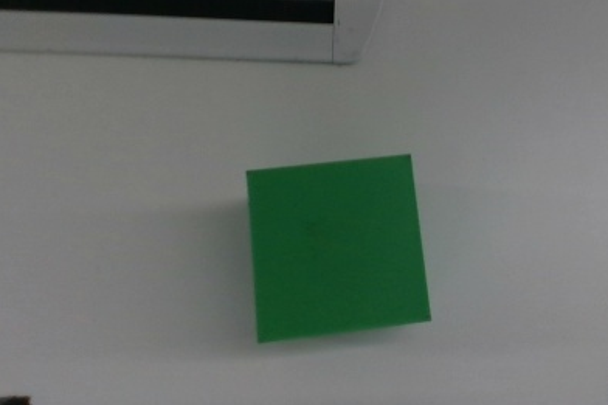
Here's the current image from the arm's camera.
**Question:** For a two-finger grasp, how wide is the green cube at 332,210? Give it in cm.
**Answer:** I'd put it at 5.0 cm.

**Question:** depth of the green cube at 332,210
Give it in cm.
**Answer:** 21.1 cm.

